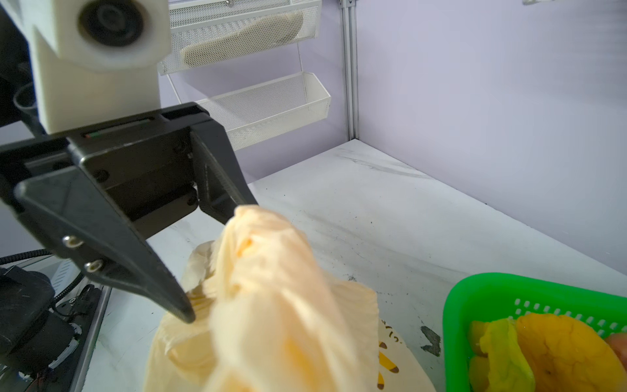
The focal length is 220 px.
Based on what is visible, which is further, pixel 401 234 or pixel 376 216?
pixel 376 216

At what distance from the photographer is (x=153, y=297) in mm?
96

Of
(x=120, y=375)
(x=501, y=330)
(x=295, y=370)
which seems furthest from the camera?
(x=120, y=375)

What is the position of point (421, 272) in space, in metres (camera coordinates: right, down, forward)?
(0.177, 0.123, 0.347)

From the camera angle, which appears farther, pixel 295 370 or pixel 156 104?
pixel 156 104

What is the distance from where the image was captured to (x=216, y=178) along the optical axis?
0.475ft

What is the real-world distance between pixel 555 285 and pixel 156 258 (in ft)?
1.07

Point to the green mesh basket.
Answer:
[475, 291]

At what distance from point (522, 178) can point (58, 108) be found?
0.56 metres

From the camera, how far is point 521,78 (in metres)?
0.34

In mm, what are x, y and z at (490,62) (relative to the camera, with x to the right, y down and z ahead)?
(302, -198, 366)

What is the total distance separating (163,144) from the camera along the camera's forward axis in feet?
0.41

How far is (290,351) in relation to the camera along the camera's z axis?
0.06 m

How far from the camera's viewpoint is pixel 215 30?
1.252ft

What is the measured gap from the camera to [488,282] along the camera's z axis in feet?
0.74

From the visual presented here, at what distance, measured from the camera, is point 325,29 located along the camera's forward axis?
60.4cm

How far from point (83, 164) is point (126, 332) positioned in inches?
15.26

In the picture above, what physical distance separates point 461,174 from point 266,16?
49.3 centimetres
